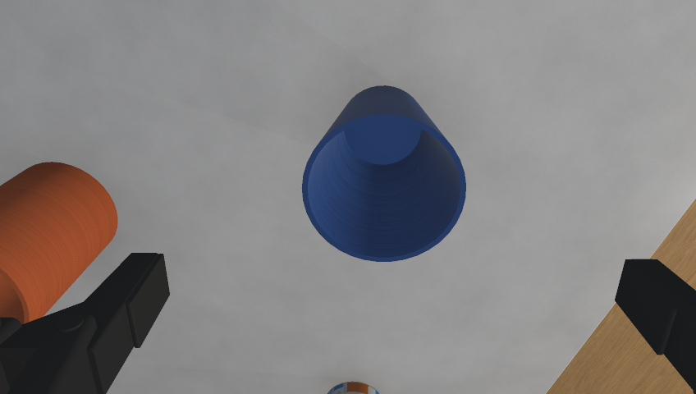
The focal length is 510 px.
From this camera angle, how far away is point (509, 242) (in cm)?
39.3

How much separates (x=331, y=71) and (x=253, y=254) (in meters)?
0.161

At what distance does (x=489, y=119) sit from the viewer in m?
0.351

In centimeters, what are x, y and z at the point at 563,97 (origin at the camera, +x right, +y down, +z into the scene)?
(14.3, -6.6, 34.1)

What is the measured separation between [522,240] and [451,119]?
113mm

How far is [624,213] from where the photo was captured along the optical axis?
377 millimetres

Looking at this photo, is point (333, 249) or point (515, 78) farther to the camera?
point (333, 249)

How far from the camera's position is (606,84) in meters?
0.336

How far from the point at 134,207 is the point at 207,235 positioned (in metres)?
0.059

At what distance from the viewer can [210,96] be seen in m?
0.355

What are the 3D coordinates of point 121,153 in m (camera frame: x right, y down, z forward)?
(-0.166, -0.032, 0.378)

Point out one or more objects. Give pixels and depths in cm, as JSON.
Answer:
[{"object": "mug", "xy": [49, 235], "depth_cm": 32.7}, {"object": "cup", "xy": [383, 179], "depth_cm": 34.9}]

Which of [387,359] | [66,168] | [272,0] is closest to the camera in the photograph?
[272,0]

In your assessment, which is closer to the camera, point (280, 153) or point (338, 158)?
point (338, 158)

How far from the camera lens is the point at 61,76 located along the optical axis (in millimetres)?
355

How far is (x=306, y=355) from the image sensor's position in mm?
455

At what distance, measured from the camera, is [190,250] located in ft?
1.353

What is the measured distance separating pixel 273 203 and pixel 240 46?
0.117m
